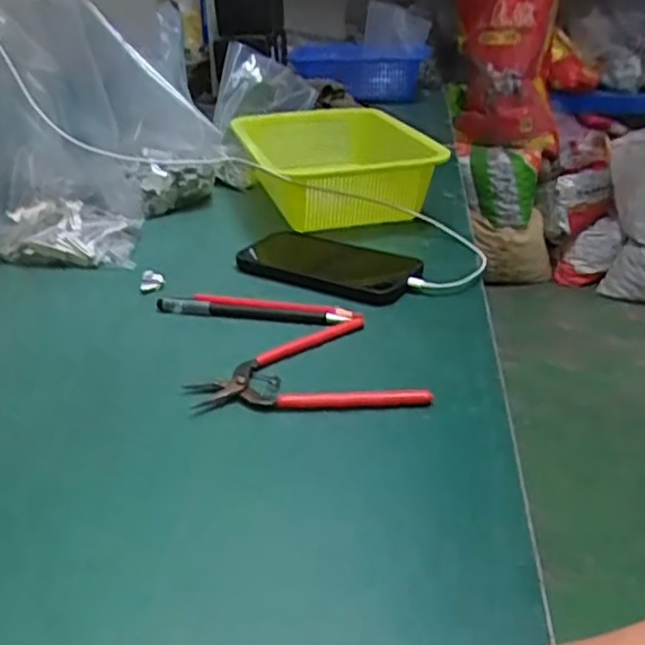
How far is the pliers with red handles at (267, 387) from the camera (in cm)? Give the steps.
Edge pixels: (193, 407), (432, 398)
True size ≈ 16.7 cm
Size in the image = √((432 − 193)² + (407 − 398)²) = 239 px
Focal length ≈ 680 px
Distance = focal length × true size ÷ size in the image = 680 × 16.7 ÷ 239 = 47.5 cm
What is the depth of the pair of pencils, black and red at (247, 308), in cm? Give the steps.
Edge pixels: (156, 302), (361, 317)
True size ≈ 16.3 cm
Size in the image = √((361 − 156)² + (317 − 302)²) = 206 px
Distance = focal length × true size ÷ size in the image = 680 × 16.3 ÷ 206 = 53.8 cm
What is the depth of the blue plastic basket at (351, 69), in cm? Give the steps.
Edge pixels: (288, 56), (427, 61)
True size ≈ 24.9 cm
Size in the image = √((427 − 288)² + (61 − 56)²) = 139 px
Distance = focal length × true size ÷ size in the image = 680 × 24.9 ÷ 139 = 121.8 cm
